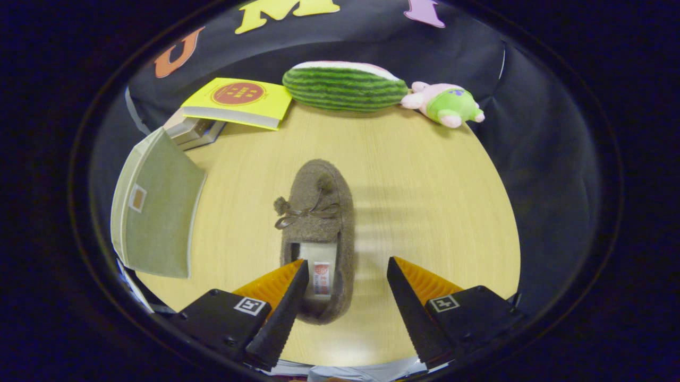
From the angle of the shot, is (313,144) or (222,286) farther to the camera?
(313,144)

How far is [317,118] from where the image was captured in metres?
0.37

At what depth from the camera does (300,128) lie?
0.35 meters

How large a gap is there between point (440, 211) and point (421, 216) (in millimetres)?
40

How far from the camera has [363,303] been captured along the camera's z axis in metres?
0.19

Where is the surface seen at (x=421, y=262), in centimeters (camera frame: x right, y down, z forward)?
(11.3, 11.9, 21.6)

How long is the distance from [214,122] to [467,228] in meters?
0.65

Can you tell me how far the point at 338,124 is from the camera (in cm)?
35.8

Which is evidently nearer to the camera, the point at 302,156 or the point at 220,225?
the point at 220,225

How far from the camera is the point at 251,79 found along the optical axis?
41.8 centimetres

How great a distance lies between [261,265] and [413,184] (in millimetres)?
287

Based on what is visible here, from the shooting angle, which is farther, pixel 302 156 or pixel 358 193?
pixel 302 156

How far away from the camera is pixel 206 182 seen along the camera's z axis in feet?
0.90

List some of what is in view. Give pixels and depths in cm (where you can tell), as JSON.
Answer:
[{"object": "yellow book", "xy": [239, 101], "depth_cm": 27.9}, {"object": "grey-green storage box", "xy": [157, 212]}, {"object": "watermelon-slice plush", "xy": [345, 84], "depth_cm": 26.9}, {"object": "wooden table", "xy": [425, 201], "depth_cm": 26.6}]

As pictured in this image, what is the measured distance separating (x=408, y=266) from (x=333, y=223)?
0.305ft

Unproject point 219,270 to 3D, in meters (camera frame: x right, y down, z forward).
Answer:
(-0.206, 0.146, 0.193)

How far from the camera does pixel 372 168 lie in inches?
11.70

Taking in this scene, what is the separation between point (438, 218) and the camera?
0.825 feet
